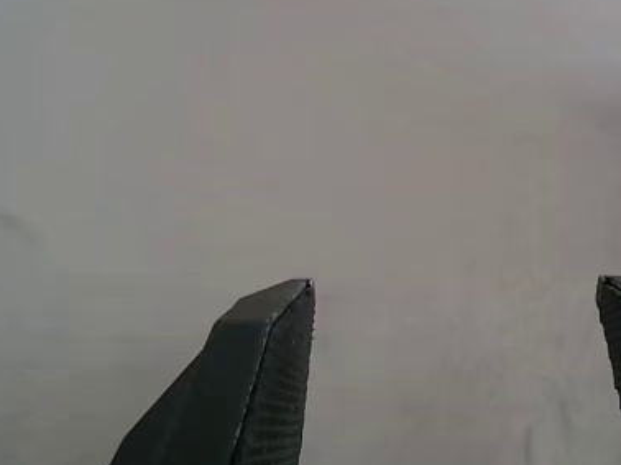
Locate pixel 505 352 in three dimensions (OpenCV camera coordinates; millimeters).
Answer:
(51, 31, 165)

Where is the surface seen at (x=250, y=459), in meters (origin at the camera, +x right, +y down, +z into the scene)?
(-0.006, 0.023, 0.068)

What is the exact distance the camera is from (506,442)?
14.6 centimetres

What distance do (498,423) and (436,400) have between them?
1.6cm

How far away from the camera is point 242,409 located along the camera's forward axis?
68 mm

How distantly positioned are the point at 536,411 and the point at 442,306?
0.119 ft

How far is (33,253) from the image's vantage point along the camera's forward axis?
0.164 metres

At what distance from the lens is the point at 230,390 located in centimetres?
7.1

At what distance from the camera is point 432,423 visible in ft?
0.481

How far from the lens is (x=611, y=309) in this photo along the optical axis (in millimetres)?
96

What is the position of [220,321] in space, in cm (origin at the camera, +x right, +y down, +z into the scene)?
(-1.1, 1.1, 8.3)

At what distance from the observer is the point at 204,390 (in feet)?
0.235

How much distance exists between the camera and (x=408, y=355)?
0.519 feet

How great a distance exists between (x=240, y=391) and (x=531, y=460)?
0.329 ft

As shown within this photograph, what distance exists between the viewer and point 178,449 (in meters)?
0.066
